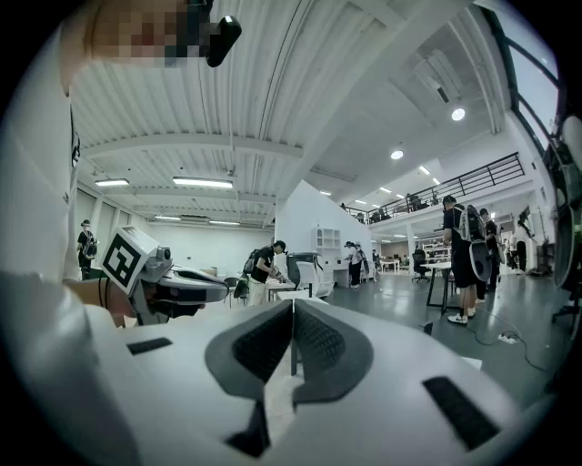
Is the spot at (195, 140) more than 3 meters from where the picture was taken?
No.

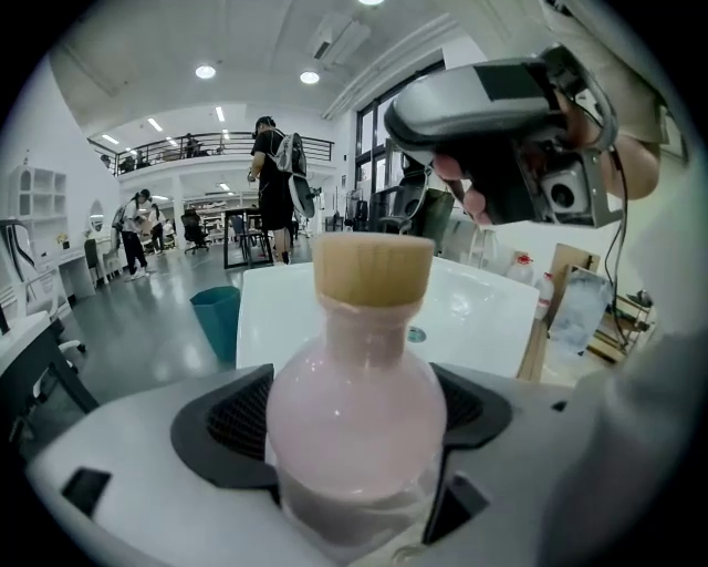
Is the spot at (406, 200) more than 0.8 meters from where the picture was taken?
Yes.

